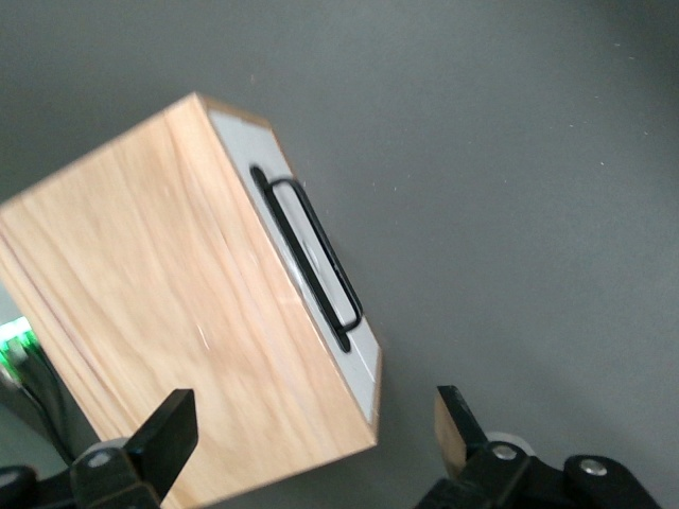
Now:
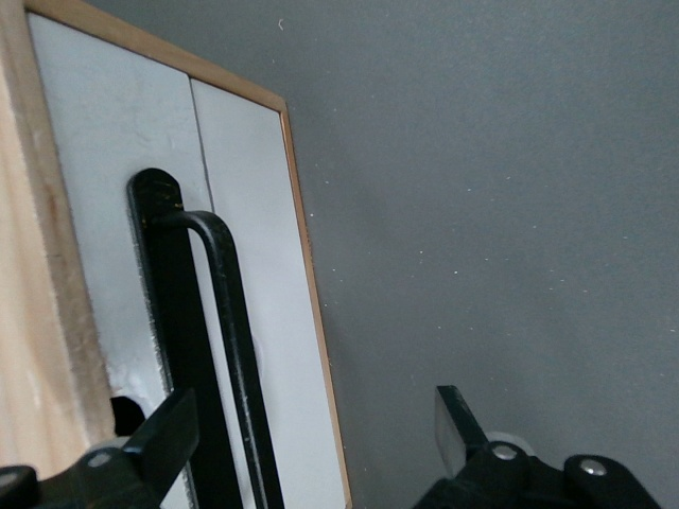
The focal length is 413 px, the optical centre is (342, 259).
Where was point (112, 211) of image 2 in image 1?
[253, 183]
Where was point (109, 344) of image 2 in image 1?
[274, 234]
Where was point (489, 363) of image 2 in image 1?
[429, 232]
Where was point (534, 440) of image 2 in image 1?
[464, 265]
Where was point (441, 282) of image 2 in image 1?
[390, 197]
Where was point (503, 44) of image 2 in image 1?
[382, 61]
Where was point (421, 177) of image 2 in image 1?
[361, 143]
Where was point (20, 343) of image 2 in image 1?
[243, 240]
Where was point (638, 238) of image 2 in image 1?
[477, 141]
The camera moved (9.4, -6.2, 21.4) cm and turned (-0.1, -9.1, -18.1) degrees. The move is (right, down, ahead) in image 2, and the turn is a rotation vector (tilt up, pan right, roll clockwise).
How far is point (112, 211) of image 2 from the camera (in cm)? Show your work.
Same point in image 1: (253, 183)
Lens distortion: small
With the camera's turn undone = (253, 183) rotated by (0.1, 9.1, 18.1) degrees = (346, 170)
Disparity in x = 346 - 112 = 234 px
Pixels from centre = 346 - 342 = 4 px
Depth = (focal length · move right - pixels from centre · move ahead) / disparity = (413 · 9.4 - 4 · 21.4) / 234 = (3882.2 - 85.6) / 234 = 3796.6 / 234 = 16.2 cm
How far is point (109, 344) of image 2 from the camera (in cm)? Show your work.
Same point in image 1: (274, 234)
Lens distortion: small
With the camera's turn undone = (274, 234) rotated by (0.1, 9.1, 18.1) degrees = (350, 224)
Disparity in x = 350 - 109 = 241 px
Pixels from centre = 350 - 342 = 8 px
Depth = (focal length · move right - pixels from centre · move ahead) / disparity = (413 · 9.4 - 8 · 21.4) / 241 = (3882.2 - 171.2) / 241 = 3711 / 241 = 15.4 cm
